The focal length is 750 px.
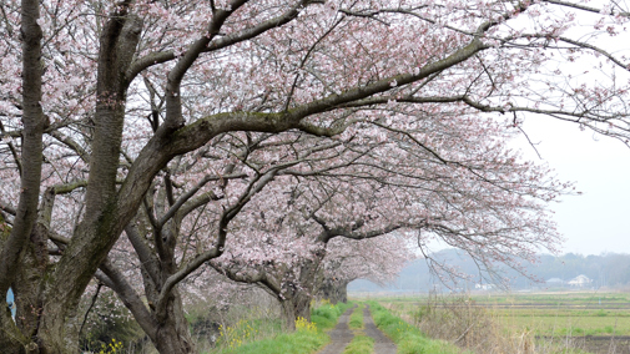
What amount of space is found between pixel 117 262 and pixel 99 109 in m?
12.0

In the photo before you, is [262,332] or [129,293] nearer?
[129,293]

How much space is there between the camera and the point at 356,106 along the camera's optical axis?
766 cm

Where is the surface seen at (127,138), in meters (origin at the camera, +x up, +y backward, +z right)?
(0.68, -13.85, -3.36)

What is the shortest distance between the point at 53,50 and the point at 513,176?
24.4 ft

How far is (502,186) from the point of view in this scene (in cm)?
1171

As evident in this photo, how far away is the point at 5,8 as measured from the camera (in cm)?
1033

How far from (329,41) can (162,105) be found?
3196 mm

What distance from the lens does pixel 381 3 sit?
856cm

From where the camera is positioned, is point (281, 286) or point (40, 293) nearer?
point (40, 293)

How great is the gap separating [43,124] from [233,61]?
182 inches

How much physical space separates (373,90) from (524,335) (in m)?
8.12

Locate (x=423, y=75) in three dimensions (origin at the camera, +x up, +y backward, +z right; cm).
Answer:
(95, -695, 102)

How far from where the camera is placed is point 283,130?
295 inches

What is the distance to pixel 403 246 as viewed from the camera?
115 ft

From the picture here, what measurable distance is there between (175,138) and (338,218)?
1259 centimetres

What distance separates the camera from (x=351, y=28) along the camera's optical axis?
30.9 feet

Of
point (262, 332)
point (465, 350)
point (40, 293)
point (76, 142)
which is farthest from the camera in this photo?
point (262, 332)

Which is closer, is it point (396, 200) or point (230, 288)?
point (396, 200)

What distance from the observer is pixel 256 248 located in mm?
15197

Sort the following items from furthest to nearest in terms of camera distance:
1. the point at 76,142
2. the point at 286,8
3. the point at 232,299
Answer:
the point at 232,299 > the point at 76,142 > the point at 286,8

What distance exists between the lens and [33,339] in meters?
7.49

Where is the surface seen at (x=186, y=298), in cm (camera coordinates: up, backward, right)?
(-396, -2466, -414)
